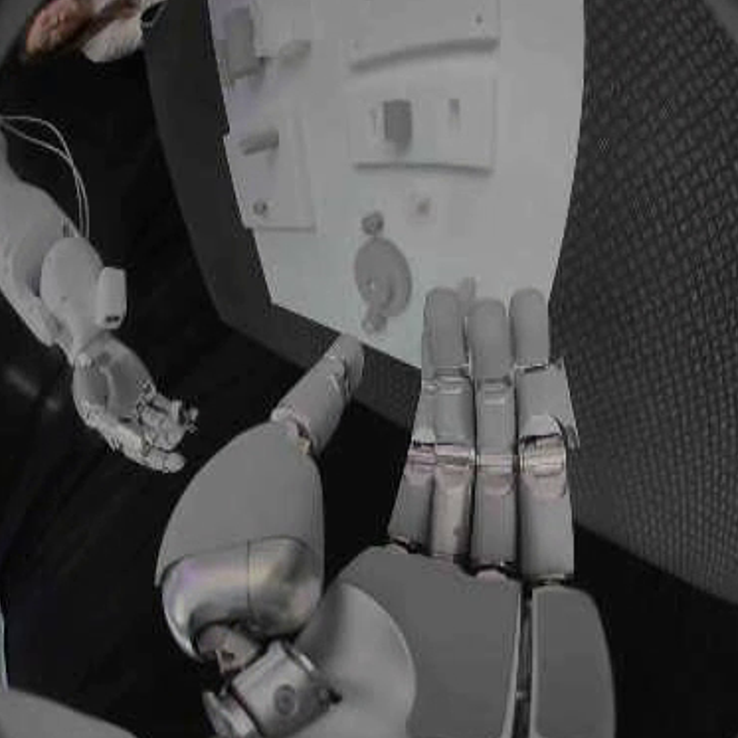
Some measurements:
The spot at pixel <562, 283>: more than 400mm from the lens or not? Return JSON.
Answer: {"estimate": false}
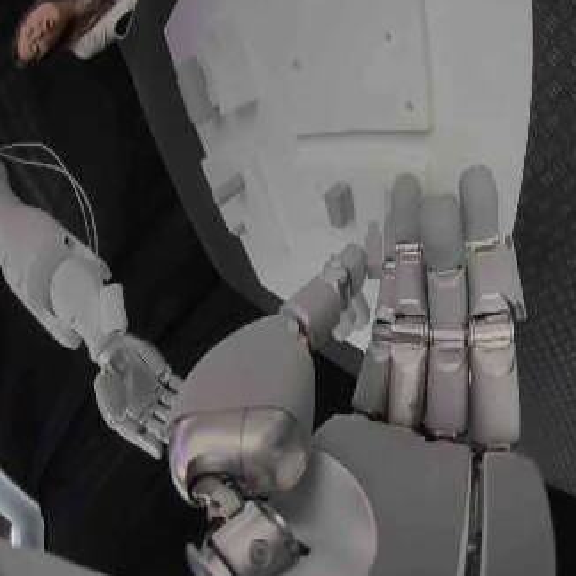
The spot at pixel <313, 84>: more than 58mm from the lens or not? Return JSON.
Answer: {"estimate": true}
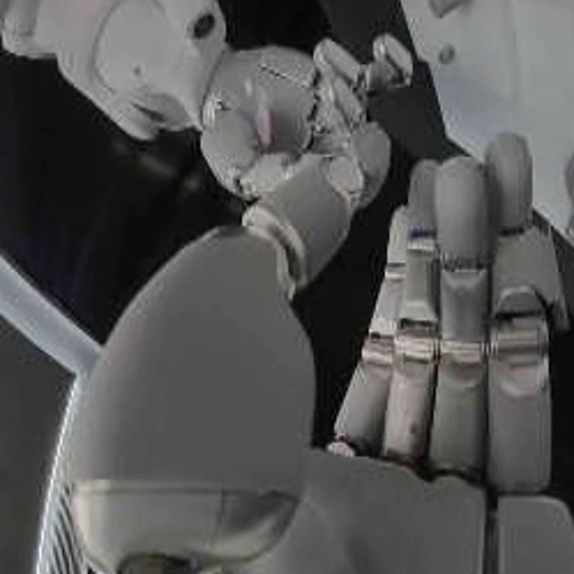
The spot at pixel <432, 68>: more than 200mm from the lens or not? Return JSON.
Answer: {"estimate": true}
